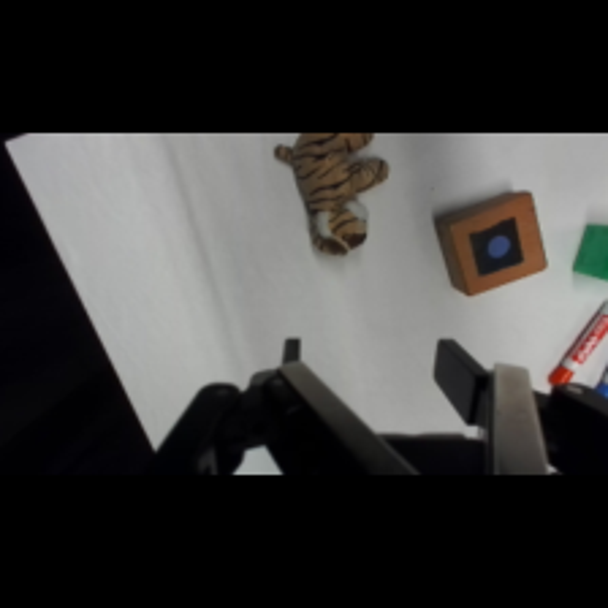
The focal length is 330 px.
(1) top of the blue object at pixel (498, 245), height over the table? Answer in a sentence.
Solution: Measured up from the table, the highest point of the blue object at pixel (498, 245) is at 0.036 m.
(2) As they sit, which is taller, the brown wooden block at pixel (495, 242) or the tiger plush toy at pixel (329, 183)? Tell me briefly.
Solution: The one that's taller is the tiger plush toy.
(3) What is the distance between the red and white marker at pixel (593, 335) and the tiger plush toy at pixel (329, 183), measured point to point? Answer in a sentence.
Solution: The distance separating the red and white marker at pixel (593, 335) and the tiger plush toy at pixel (329, 183) is roughly 0.370 m.
